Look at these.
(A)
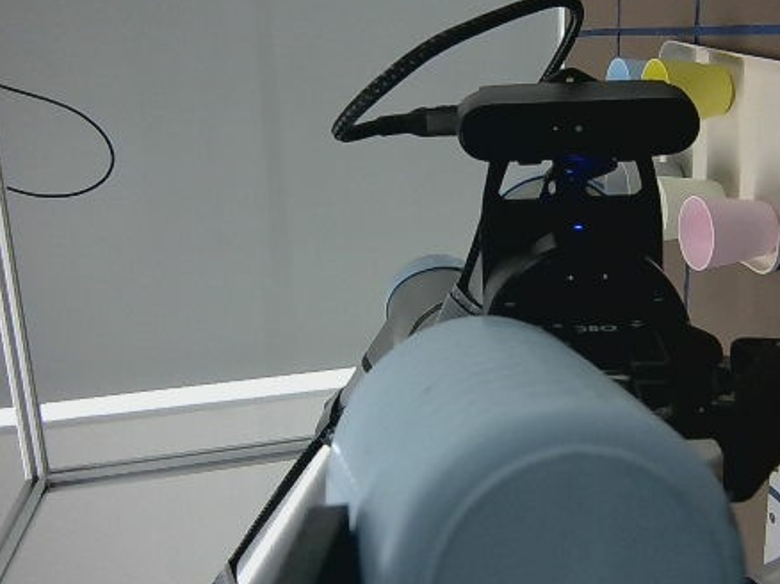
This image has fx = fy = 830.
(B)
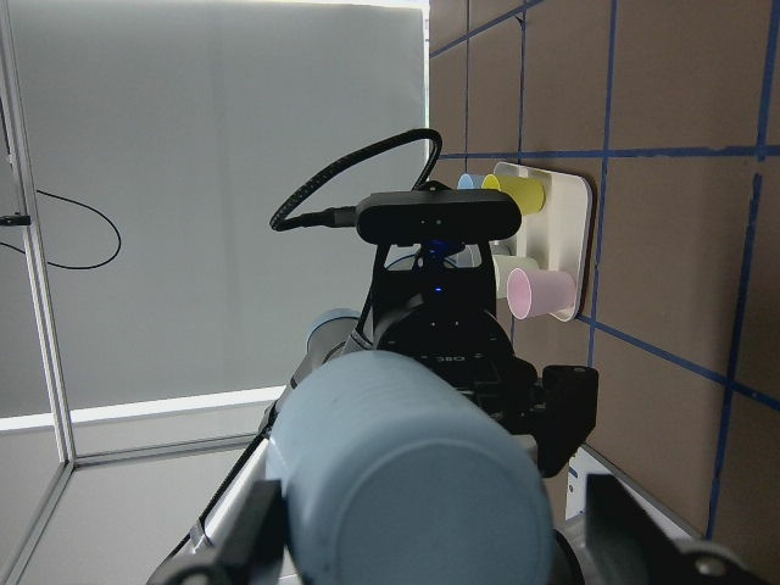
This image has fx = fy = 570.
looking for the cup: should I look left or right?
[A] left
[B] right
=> B
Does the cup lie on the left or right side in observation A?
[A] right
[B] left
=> A
